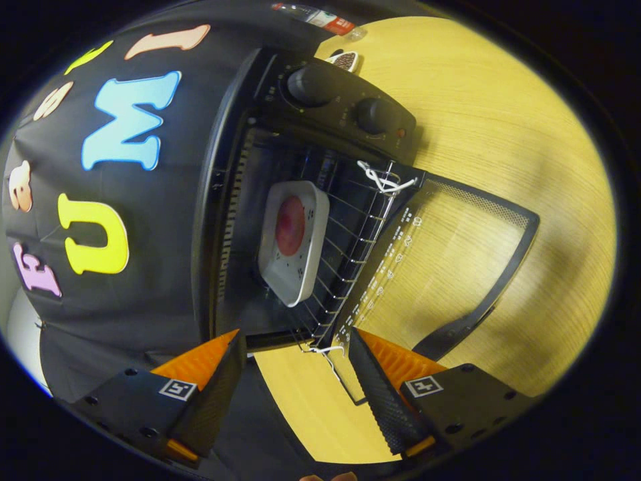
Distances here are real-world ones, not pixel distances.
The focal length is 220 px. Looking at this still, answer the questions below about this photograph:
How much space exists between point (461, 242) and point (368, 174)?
0.11 meters

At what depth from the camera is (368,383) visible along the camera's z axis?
89mm

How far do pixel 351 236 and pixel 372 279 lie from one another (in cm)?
6.3

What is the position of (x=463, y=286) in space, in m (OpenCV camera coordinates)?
(0.123, 0.044, 0.150)

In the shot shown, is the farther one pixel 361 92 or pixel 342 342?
pixel 342 342

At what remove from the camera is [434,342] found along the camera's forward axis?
6.08 inches

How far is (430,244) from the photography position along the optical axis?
0.18m

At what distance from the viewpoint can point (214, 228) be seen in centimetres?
13.3

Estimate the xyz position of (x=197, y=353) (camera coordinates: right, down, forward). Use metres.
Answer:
(-0.068, 0.074, 0.090)

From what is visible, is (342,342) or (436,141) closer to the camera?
(436,141)

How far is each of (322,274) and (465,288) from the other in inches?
6.60

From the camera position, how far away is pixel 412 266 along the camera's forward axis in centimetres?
19.6

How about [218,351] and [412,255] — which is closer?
[218,351]

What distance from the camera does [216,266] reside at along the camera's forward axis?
147 mm

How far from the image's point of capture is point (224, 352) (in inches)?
3.88

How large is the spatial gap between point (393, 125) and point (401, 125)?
16 mm

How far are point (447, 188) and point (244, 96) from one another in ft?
0.56

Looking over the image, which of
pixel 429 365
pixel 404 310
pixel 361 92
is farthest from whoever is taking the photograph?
pixel 404 310

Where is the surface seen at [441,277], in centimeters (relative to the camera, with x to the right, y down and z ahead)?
(11.0, 3.7, 16.9)

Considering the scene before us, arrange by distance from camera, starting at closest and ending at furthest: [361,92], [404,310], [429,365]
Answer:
1. [429,365]
2. [361,92]
3. [404,310]

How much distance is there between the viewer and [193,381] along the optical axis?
62mm

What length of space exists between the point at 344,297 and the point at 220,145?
202 mm

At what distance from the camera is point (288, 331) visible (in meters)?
0.27
